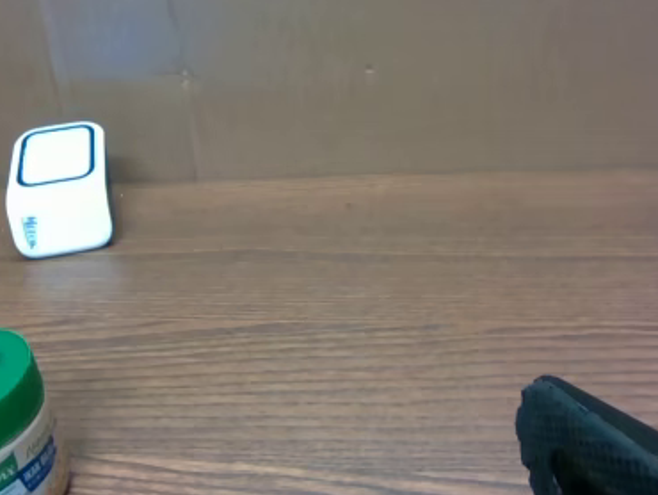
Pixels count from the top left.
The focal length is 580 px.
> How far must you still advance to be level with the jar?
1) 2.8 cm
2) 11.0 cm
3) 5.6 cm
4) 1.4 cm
2
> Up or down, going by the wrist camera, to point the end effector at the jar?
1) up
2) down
2
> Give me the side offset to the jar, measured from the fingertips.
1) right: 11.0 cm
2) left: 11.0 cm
2
